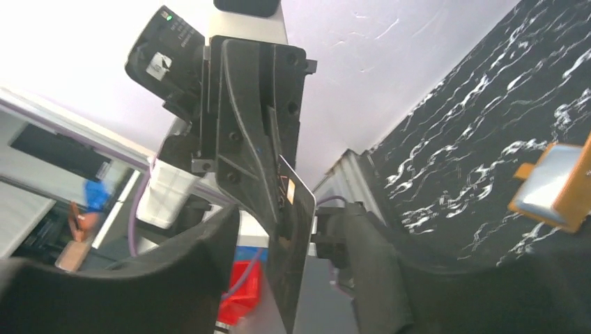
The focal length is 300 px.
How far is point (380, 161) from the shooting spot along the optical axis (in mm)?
678

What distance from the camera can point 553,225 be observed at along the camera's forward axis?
1.155 ft

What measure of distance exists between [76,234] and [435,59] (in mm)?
2739

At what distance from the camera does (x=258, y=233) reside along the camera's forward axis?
0.491 meters

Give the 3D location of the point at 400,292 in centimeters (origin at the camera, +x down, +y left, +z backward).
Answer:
(3.3, -2.8, -8.1)

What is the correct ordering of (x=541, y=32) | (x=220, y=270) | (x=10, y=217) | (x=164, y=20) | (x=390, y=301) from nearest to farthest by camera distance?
(x=390, y=301) → (x=220, y=270) → (x=164, y=20) → (x=541, y=32) → (x=10, y=217)

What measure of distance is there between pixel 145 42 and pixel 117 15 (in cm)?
41.2

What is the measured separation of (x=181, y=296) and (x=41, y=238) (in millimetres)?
3212

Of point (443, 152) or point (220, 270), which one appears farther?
point (443, 152)

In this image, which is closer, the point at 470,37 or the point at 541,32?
the point at 541,32

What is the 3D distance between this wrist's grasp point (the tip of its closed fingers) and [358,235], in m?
0.035

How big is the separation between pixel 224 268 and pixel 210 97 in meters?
0.117

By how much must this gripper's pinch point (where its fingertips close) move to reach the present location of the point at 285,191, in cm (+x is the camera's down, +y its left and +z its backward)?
(-0.7, 0.4, -1.5)

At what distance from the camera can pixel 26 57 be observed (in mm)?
572

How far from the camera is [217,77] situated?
0.637ft

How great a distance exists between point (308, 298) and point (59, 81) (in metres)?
0.685

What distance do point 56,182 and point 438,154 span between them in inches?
120.32

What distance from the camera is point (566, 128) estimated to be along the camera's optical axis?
389mm

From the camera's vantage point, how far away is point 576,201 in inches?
12.73

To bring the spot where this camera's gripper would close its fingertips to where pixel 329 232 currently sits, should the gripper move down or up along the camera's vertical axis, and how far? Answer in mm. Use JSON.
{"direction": "down", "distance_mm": 79}

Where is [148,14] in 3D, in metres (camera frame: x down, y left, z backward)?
(-0.285, 0.271, -0.548)

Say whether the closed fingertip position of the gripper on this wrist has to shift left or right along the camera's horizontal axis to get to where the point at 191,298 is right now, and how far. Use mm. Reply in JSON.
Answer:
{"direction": "left", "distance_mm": 29}

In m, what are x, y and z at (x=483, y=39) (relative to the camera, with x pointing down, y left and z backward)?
(-0.257, -0.368, -0.587)

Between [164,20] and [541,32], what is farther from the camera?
[541,32]

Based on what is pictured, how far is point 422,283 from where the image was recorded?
6.7 cm

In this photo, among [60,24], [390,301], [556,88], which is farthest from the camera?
[60,24]

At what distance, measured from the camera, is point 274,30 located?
20.3 centimetres
